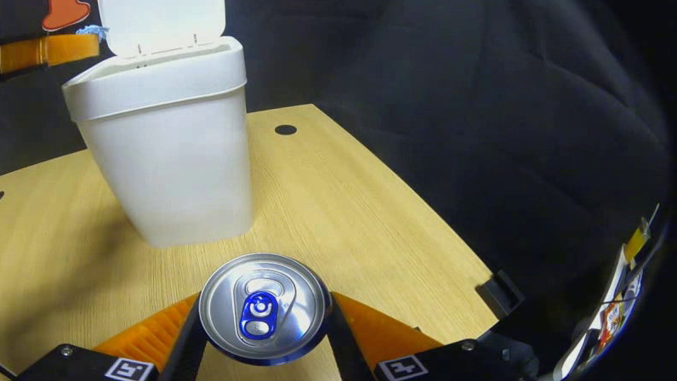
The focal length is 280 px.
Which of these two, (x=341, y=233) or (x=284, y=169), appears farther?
(x=284, y=169)

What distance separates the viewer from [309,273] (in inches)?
5.27

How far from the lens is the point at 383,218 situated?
0.421m

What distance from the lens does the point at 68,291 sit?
20.6 centimetres

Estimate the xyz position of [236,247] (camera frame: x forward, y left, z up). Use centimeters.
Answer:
(33.8, 13.3, -8.9)

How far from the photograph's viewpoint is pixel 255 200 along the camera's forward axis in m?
0.413

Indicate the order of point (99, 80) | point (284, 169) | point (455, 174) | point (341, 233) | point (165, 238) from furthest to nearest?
1. point (455, 174)
2. point (284, 169)
3. point (341, 233)
4. point (165, 238)
5. point (99, 80)

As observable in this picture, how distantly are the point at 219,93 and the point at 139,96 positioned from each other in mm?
73

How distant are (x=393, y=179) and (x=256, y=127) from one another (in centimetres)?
33.2

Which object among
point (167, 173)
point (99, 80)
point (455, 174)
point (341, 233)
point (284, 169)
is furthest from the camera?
point (455, 174)

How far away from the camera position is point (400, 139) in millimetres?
747

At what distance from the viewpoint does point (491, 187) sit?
710 millimetres

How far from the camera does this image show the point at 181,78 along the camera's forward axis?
0.182 meters

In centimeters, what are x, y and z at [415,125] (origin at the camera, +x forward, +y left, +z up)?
(70.5, -21.8, 19.3)

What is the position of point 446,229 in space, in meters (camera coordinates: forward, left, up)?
(0.419, -0.180, -0.070)

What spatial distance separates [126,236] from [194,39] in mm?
355

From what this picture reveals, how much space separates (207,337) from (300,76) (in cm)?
66.5

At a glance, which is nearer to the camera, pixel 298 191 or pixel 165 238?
pixel 165 238

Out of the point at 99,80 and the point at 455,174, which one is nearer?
the point at 99,80

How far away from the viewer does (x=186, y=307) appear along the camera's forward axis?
0.114 m

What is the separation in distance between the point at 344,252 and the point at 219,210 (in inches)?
6.96

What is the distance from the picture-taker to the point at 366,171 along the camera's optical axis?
0.514 metres

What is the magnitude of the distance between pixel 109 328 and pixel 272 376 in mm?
204
